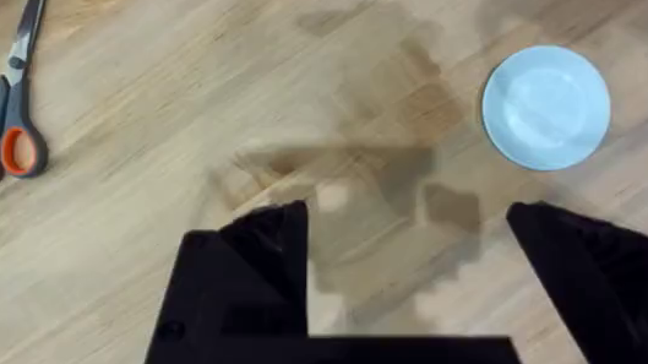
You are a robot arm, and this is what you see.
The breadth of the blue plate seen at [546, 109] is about 117 mm.
